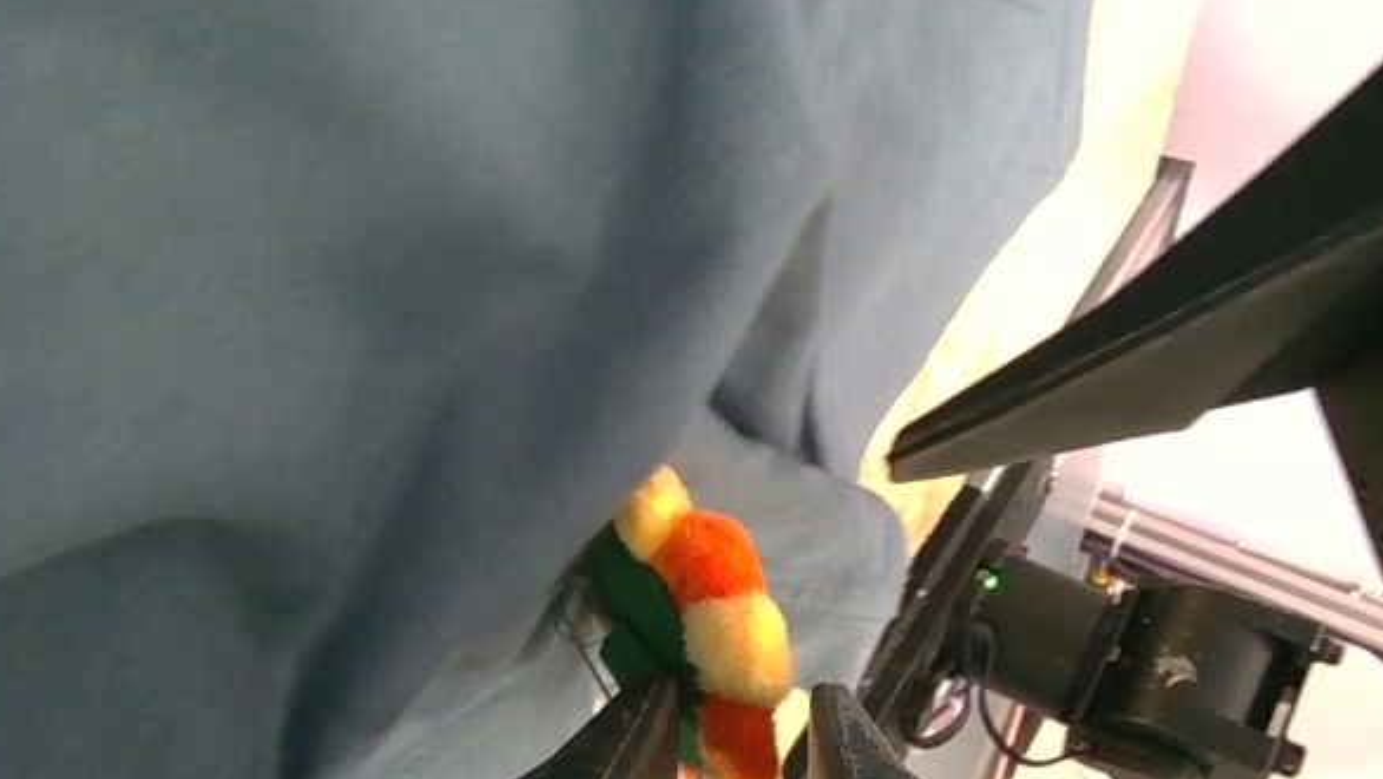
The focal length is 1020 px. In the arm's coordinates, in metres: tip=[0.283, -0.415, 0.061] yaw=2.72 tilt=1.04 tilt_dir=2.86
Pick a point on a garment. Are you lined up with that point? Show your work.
Garment: pixel (305, 249)
Going straight down, the gripper lands at: (743, 692)
Offset right in the picture ≈ -0.019 m
Offset up in the picture ≈ 0.067 m
Picture right, in the arm's axes = (cos(yaw), sin(yaw)) = (cos(2.72), sin(2.72)) = (-0.912, 0.409)
Picture up, in the arm's axes = (-sin(yaw), cos(yaw)) = (-0.409, -0.912)
Move = offset right × picture right + offset up × picture up = -0.019 × (-0.912, 0.409) + 0.067 × (-0.409, -0.912) = (-0.010, -0.069) m
Goal = tip + move = (0.283, -0.415) + (-0.010, -0.069) = (0.273, -0.484) m
Distance to move = √((-0.010)² + (-0.069)²) = 0.070 m
Lined up (within 0.02 m)? 0.070 ≥ 0.02, so no
